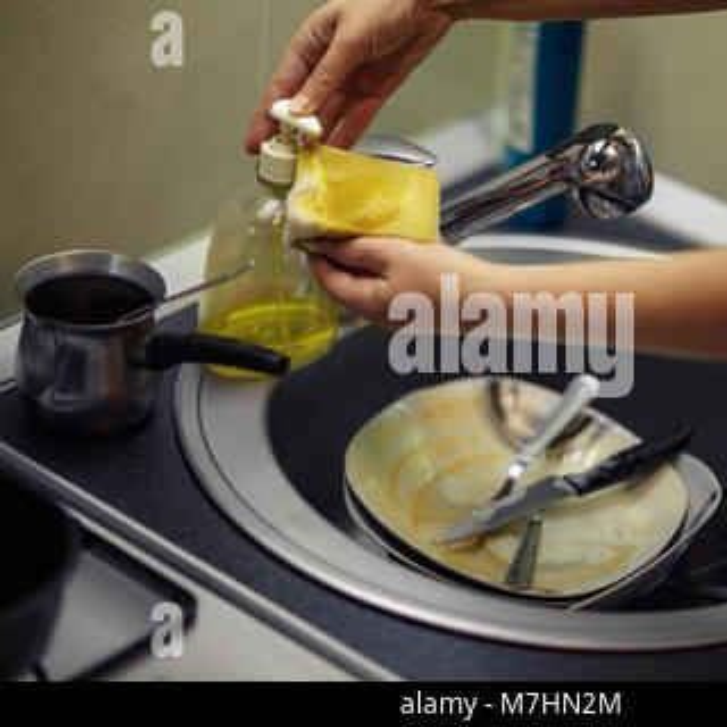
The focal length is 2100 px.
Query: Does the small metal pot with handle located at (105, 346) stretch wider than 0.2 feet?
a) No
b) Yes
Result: b) Yes
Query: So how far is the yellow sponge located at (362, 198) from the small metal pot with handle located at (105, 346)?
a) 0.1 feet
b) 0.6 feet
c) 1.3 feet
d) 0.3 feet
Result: b) 0.6 feet
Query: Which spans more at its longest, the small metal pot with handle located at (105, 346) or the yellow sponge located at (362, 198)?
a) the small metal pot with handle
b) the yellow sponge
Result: a) the small metal pot with handle
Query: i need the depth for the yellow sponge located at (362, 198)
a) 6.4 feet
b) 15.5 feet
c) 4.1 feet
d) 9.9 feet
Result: c) 4.1 feet
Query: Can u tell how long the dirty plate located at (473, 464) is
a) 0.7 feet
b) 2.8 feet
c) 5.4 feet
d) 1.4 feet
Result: a) 0.7 feet
